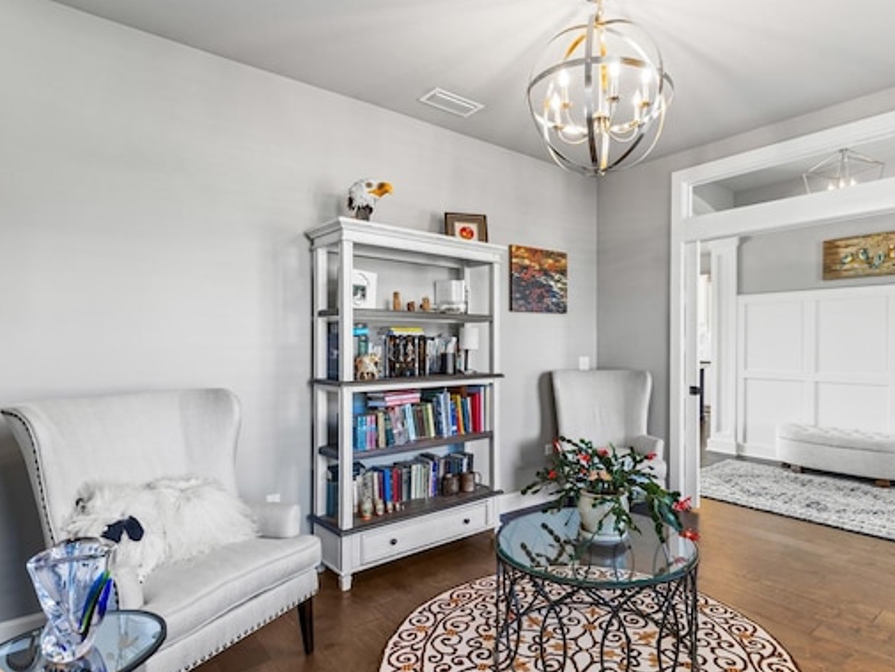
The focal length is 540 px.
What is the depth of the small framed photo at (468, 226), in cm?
375.4
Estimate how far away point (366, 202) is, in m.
3.12
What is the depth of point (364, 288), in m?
3.22
